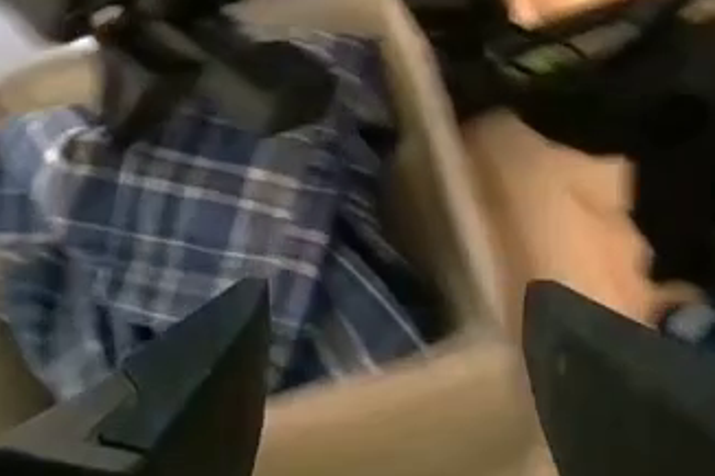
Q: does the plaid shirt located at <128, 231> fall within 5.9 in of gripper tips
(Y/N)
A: N
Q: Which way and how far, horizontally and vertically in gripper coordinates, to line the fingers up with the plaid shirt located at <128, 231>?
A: left 4.6 in; down 3.7 in
